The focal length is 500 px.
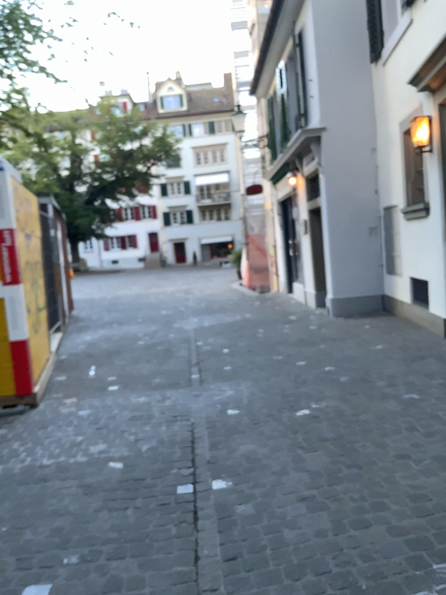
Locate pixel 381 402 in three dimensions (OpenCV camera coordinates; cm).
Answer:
(117, 81, 368)

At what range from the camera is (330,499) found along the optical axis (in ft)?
8.03

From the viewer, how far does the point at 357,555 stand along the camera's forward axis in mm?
2008

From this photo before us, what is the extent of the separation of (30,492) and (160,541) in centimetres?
99

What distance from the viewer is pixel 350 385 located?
4.13 metres

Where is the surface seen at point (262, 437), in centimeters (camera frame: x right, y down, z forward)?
(27, 98, 335)

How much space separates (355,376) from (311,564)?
8.24 ft

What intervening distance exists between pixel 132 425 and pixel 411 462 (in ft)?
6.77

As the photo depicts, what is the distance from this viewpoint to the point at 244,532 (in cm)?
230

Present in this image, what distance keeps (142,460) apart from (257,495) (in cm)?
92

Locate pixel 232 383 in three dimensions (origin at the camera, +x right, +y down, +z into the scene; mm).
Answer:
(99, 888, 4816)

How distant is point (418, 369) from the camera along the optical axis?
4332mm

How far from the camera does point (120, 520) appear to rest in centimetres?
249

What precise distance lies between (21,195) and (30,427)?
2156 mm

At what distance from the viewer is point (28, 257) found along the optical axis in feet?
15.8

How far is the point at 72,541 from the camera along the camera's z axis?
7.68 ft

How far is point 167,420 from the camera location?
3914 millimetres
